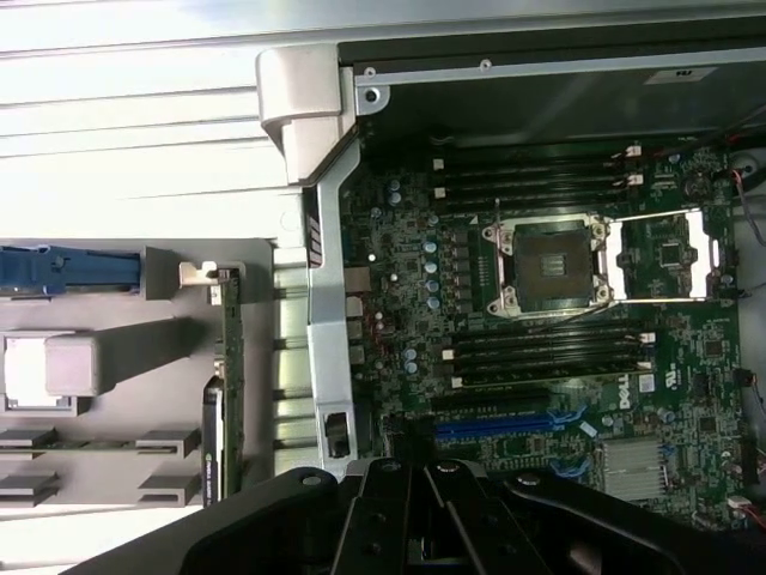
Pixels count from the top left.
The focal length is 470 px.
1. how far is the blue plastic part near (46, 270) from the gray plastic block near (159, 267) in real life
Around 11.2 cm
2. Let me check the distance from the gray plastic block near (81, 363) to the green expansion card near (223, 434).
Around 9.7 cm
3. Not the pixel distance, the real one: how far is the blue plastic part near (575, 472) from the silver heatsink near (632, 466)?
Around 4.5 cm
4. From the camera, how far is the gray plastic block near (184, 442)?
Around 34.4 cm
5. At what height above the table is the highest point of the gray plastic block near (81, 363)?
Around 14.6 cm
